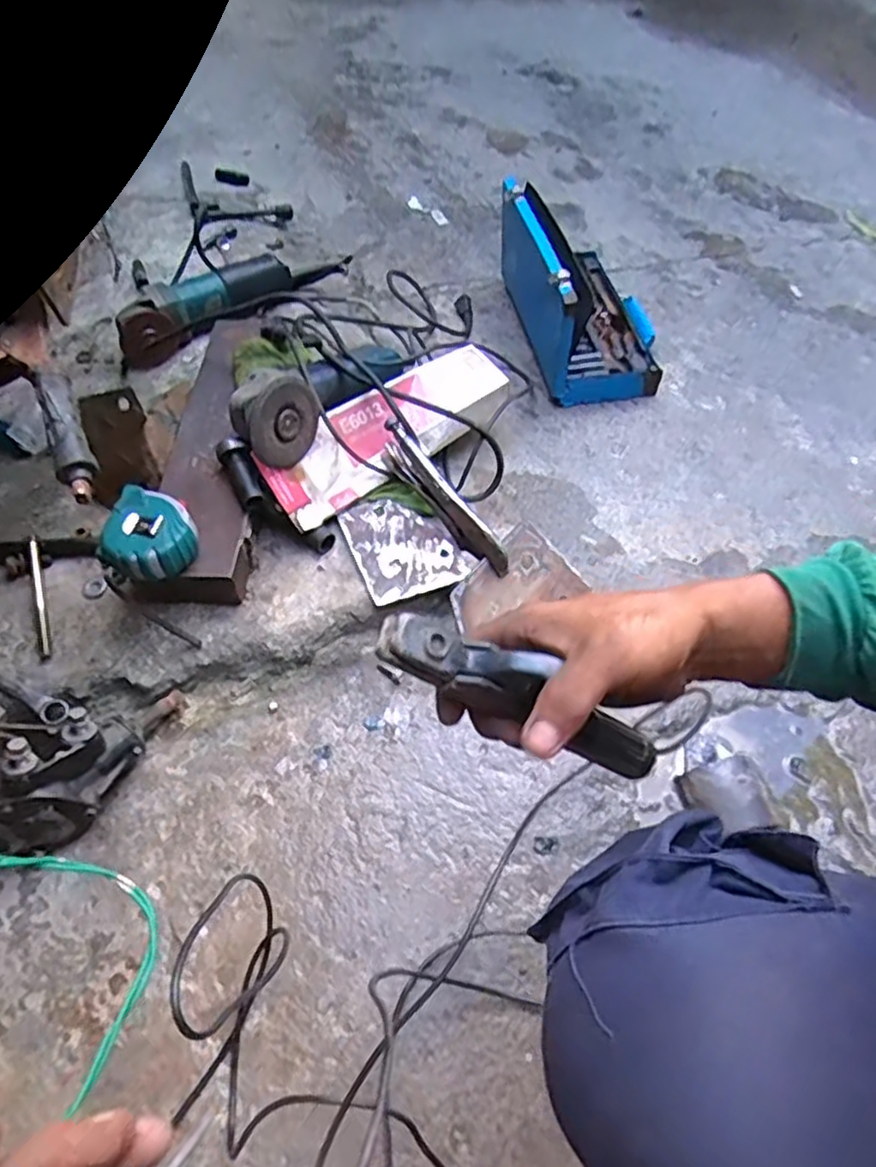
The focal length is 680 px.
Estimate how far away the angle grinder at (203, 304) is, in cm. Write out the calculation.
Endpoints: (122, 356), (285, 264)
Actual size ≈ 26.5 cm
Size in pixels = √((285 - 122)² + (356 - 264)²) = 187 px
Distance = focal length · actual size / size in pixels = 680 · 26.5 / 187 = 96.4 cm
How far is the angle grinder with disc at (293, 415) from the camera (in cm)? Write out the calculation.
Endpoints: (260, 461), (389, 348)
Actual size ≈ 20.0 cm
Size in pixels = √((389 - 260)² + (461 - 348)²) = 171 px
Distance = focal length · actual size / size in pixels = 680 · 20.0 / 171 = 79.5 cm
